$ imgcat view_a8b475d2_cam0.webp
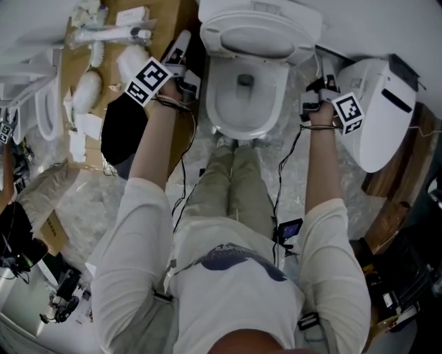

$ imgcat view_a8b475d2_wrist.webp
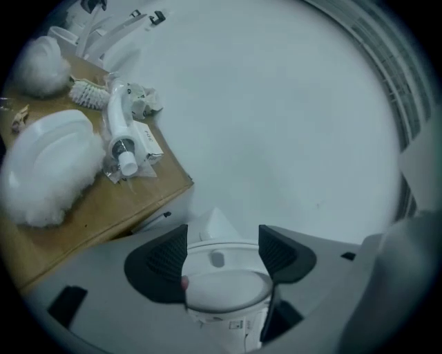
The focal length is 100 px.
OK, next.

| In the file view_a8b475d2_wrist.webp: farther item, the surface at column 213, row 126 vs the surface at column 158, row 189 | surface at column 213, row 126 |
